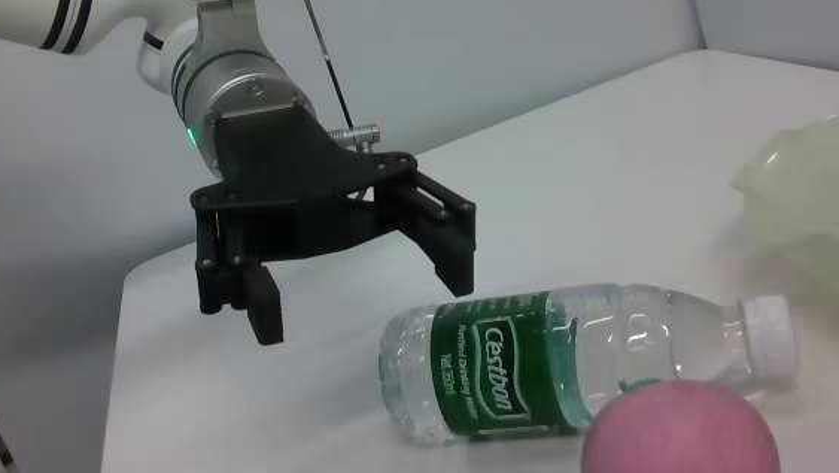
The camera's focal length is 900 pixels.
Query: Is it wrong to say that the bottle at column 529, row 360 sits right of the white cap at column 774, row 352 from the camera's point of view?
Result: yes
Query: A tool is carried from the white cap at column 774, row 352 straight over to the bottle at column 529, row 360. Does it head right or left in the picture?
Result: left
